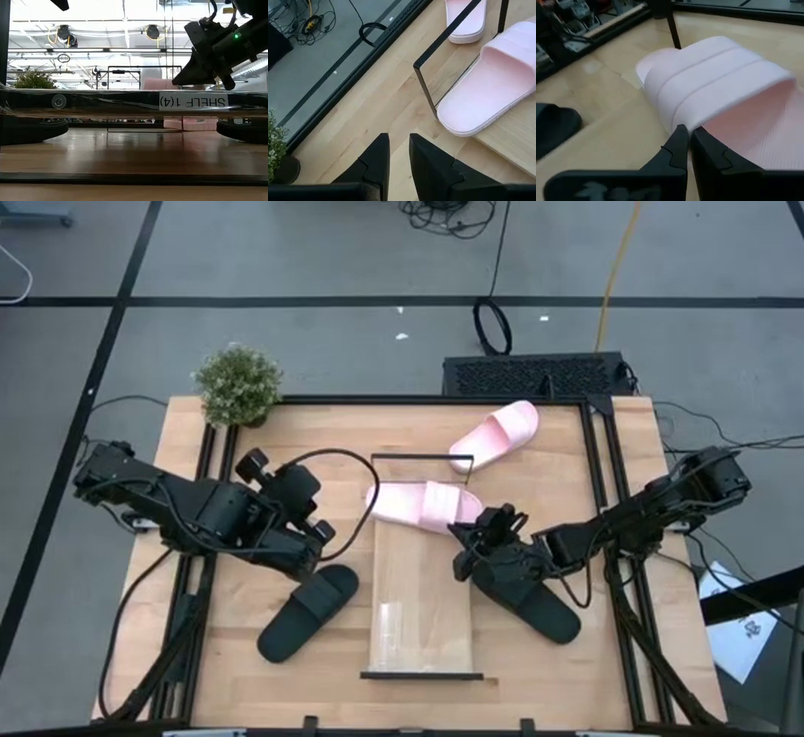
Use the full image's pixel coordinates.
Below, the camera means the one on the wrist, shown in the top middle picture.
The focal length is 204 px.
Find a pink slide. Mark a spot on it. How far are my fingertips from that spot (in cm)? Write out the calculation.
Where the fingertips would meet: pixel (398, 140), depth: about 11.0 cm
Pink slide: pixel (516, 64), depth: about 29.8 cm
Forward = object depth - fingertip depth = 29.8 - 11.0 = 18.8 cm
Right of the fingertips: about 19.4 cm
Down from the fingertips: about -7.9 cm
Straight-line distance = sqrt(forward^2 + right^2 + down^2) = sqrt(18.8^2 + 19.4^2 + (-7.9)^2) = 28.1 cm
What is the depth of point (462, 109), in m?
0.308
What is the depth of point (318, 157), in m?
0.464
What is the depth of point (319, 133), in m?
0.495
